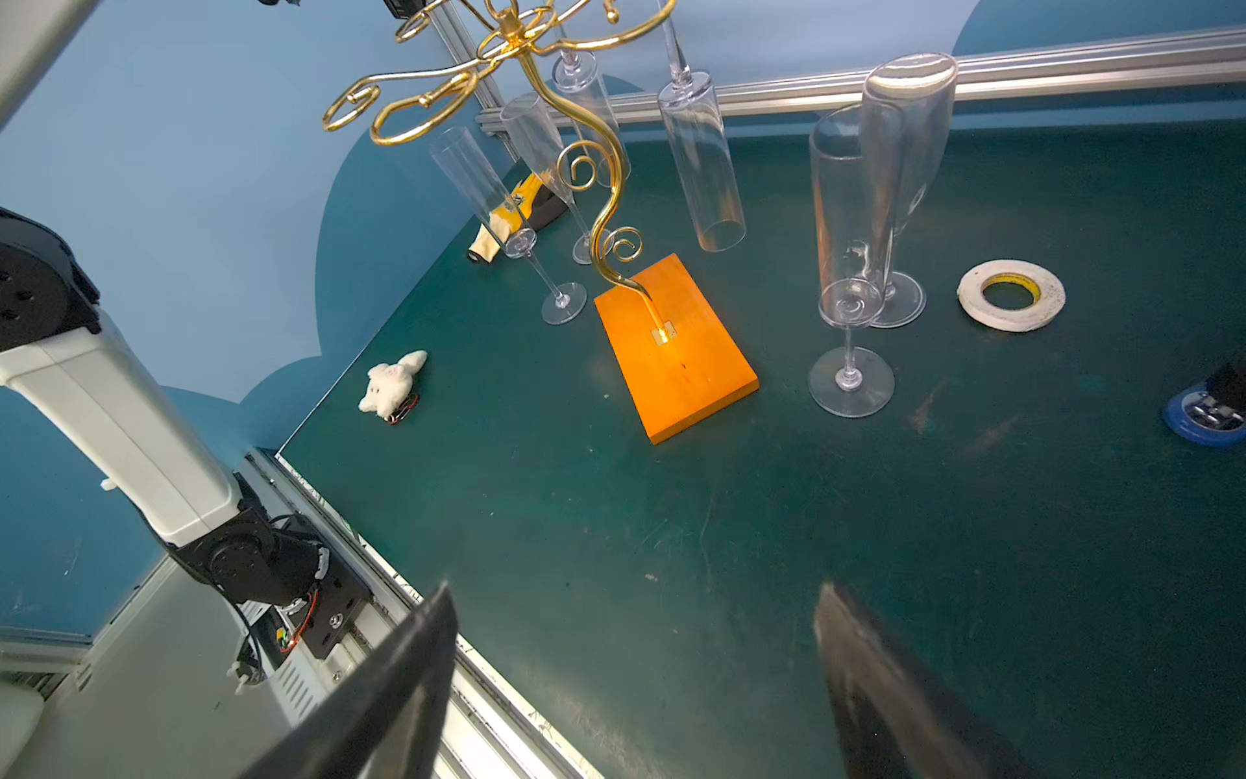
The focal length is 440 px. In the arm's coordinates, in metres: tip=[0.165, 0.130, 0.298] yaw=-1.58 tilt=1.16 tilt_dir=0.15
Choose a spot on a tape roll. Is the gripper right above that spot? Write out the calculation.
Tape roll: pixel (1019, 320)
Spot straight below the gripper: (766, 682)
Error right in the picture ≈ 0.258 m
Error up in the picture ≈ 0.227 m
Picture right, in the arm's axes = (cos(yaw), sin(yaw)) = (cos(-1.58), sin(-1.58)) = (-0.009, -1.000)
Picture up, in the arm's axes = (-sin(yaw), cos(yaw)) = (1.000, -0.009)
Move = error right × picture right + error up × picture up = 0.258 × (-0.009, -1.000) + 0.227 × (1.000, -0.009) = (0.225, -0.260) m
New position = tip + move = (0.165, 0.130) + (0.225, -0.260) = (0.390, -0.130) m
Length of the move = √(0.225² + (-0.260)²) = 0.344 m
Lined up (within 0.02 m)? 0.344 ≥ 0.02, so no
